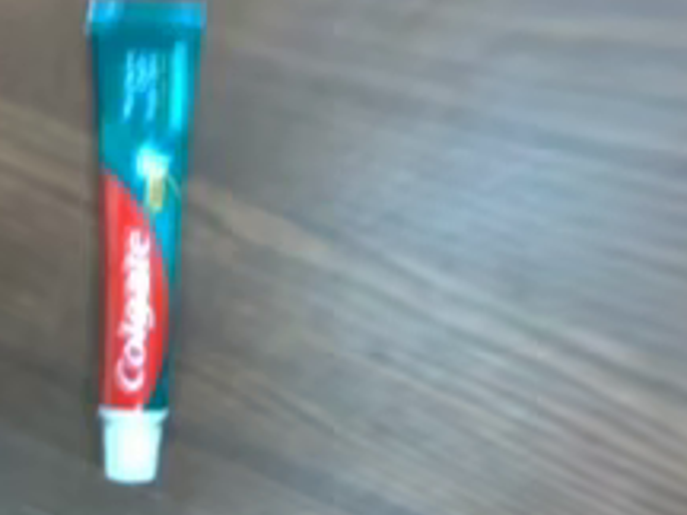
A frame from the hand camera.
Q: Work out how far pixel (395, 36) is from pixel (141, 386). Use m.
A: 0.130
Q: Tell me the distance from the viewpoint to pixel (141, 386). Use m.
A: 0.298
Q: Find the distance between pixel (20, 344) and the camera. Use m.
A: 0.315
